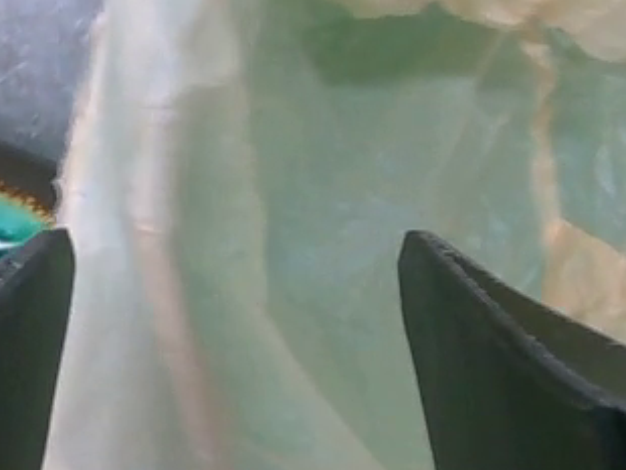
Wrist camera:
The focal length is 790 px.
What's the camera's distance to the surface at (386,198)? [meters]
The depth is 0.278 meters.
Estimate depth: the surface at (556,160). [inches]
Somewhere near 11.9 inches.
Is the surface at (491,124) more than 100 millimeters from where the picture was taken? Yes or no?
Yes.
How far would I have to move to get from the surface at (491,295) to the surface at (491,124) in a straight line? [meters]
0.195 meters
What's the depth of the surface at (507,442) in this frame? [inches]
It's roughly 3.8 inches from the lens.
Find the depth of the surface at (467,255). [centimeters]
It's roughly 29.2 centimeters from the lens.
